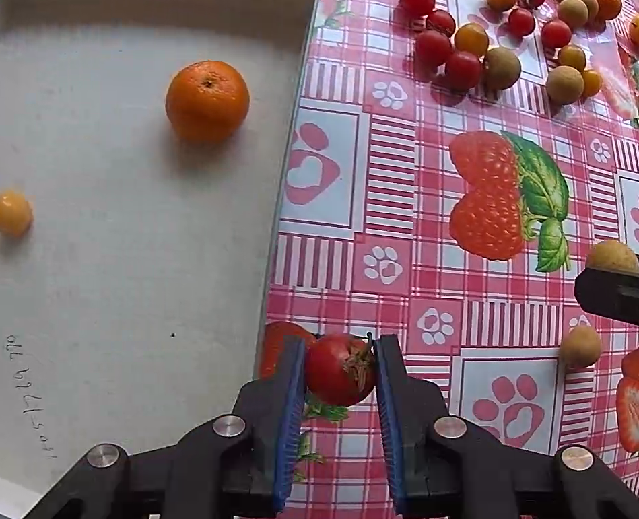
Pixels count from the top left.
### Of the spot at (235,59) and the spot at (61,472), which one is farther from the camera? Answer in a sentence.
The spot at (235,59), it's more distant.

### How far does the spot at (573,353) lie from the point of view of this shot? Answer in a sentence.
It's about 0.204 m away.

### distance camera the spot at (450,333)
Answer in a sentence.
I'd estimate 0.211 m.

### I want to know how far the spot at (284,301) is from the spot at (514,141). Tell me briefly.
Around 0.172 m.

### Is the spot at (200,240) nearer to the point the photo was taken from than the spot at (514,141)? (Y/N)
Y

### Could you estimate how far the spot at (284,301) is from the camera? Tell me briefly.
0.201 m, roughly.

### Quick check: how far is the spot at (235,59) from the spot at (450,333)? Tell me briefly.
Estimated: 0.191 m.

